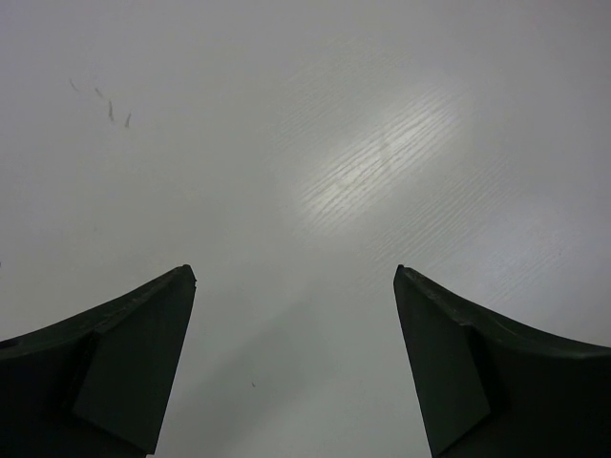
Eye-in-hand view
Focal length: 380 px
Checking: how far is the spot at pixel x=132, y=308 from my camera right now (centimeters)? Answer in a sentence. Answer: Looking through the camera, the spot at pixel x=132, y=308 is about 10.0cm away.
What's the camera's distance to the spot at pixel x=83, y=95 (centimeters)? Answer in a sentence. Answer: From the viewpoint of this photo, the spot at pixel x=83, y=95 is 33.0cm away.
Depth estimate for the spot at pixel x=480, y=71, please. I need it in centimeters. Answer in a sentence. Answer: In this image, the depth of the spot at pixel x=480, y=71 is roughly 35.3cm.
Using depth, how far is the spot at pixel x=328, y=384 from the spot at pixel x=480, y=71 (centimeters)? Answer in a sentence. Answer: As the crow flies, the spot at pixel x=328, y=384 to the spot at pixel x=480, y=71 is 32.5cm.
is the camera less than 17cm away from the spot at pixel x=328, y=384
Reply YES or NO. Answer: NO
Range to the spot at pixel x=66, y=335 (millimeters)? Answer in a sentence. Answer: Along the camera's viewing axis, the spot at pixel x=66, y=335 is 81mm out.
